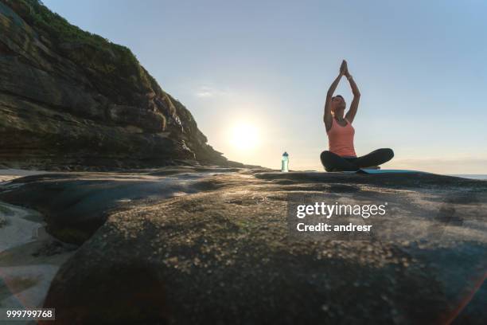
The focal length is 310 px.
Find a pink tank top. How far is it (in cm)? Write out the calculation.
Location: (341, 139)
Edges: (334, 118), (345, 155)
Span in pixels = √((345 - 334)² + (155 - 118)²) = 39 px
Physical span ≈ 48.6 cm
Distance from the camera = focal length · physical span / span in pixels = 310 · 48.6 / 39 = 386.3 cm
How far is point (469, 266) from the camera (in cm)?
123.0
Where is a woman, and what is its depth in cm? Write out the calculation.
Location: (346, 132)
Edges: (341, 62), (354, 170)
Span in pixels = √((354 - 341)² + (170 - 62)²) = 109 px
Physical span ≈ 134.5 cm
Distance from the camera = focal length · physical span / span in pixels = 310 · 134.5 / 109 = 382.5 cm
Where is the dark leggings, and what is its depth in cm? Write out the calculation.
Location: (355, 161)
Edges: (322, 163), (393, 156)
Span in pixels = √((393 - 322)² + (163 - 156)²) = 71 px
Physical span ≈ 81.1 cm
Distance from the camera = focal length · physical span / span in pixels = 310 · 81.1 / 71 = 354.1 cm
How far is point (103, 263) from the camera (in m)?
1.346
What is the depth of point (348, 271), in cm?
122.1
